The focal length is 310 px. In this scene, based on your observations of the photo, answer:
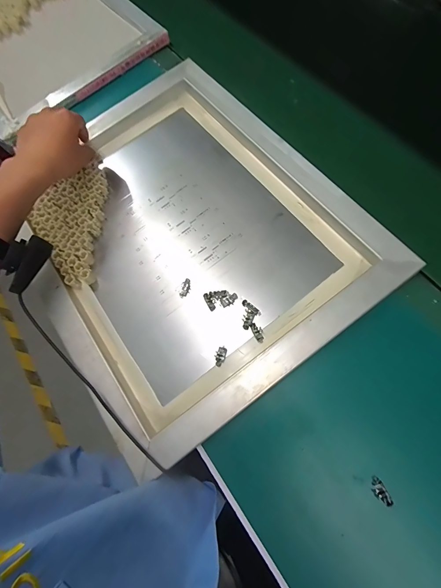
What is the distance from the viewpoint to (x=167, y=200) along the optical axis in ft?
1.582

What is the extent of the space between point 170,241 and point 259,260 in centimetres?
13.2

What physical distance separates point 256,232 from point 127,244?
0.193 meters

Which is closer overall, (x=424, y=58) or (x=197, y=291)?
(x=197, y=291)

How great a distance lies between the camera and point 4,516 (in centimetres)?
21.3

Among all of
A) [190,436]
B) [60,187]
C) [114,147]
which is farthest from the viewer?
[114,147]

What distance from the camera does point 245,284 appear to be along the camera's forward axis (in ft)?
1.392

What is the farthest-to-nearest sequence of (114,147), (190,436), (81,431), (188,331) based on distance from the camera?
1. (81,431)
2. (114,147)
3. (188,331)
4. (190,436)

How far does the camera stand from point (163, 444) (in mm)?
342

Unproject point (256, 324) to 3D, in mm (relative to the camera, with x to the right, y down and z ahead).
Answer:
(47, 39, 399)

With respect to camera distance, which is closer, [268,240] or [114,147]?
[268,240]

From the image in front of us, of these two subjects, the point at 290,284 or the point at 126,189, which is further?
the point at 126,189

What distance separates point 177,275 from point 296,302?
0.168 meters

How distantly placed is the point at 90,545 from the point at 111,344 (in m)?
0.221

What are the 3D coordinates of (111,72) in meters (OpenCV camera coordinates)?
(-0.204, -0.415, 0.580)

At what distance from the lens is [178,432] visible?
13.55 inches

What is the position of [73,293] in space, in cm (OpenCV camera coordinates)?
(-21.0, 0.0, 44.3)

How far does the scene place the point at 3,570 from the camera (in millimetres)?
181

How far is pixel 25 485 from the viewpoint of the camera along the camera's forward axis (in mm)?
243

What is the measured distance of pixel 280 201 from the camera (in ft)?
1.475

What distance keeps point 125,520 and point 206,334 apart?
0.207 metres

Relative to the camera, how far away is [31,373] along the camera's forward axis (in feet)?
3.929

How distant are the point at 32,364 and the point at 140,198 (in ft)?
3.369
